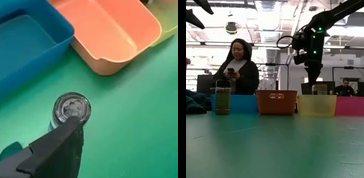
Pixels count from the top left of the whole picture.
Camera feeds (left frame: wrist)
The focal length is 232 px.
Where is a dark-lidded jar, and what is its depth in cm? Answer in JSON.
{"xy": [70, 109], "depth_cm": 27.6}
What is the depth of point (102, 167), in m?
0.365
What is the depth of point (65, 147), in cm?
8.0
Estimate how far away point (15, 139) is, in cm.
33.9
